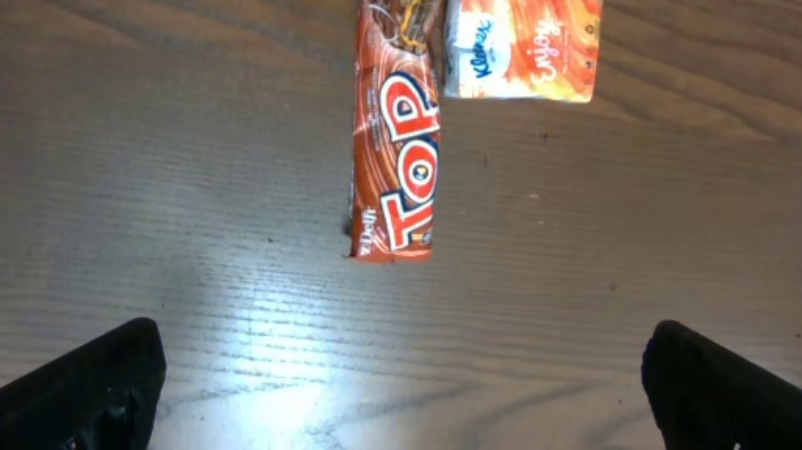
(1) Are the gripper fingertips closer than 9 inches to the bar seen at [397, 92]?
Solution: Yes.
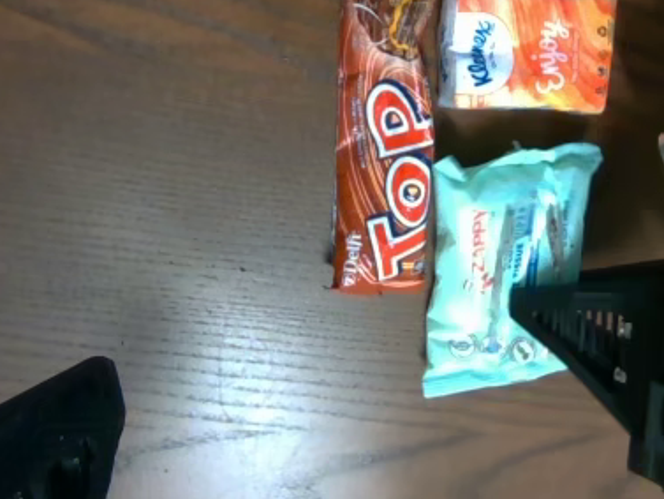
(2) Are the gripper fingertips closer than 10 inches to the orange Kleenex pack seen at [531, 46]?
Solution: Yes.
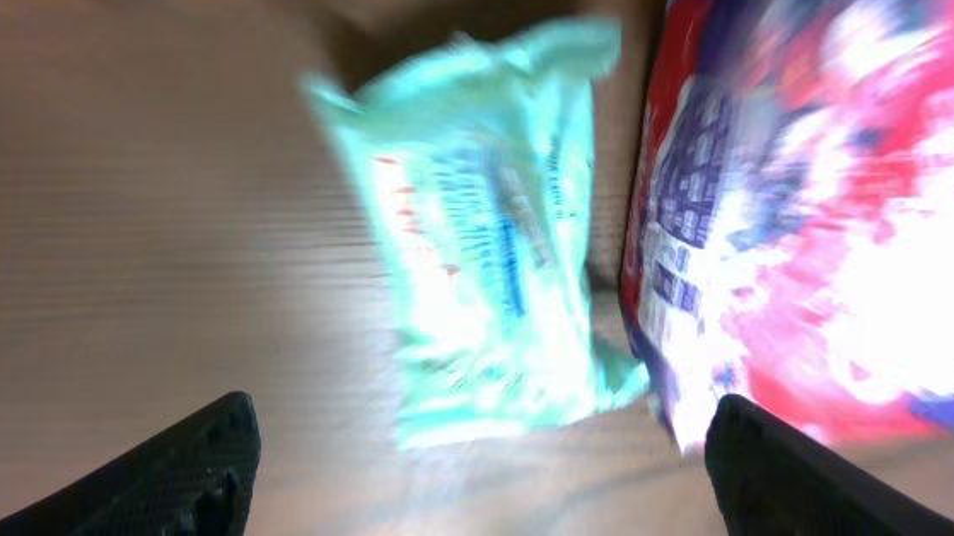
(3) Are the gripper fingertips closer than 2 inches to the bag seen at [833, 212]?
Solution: No.
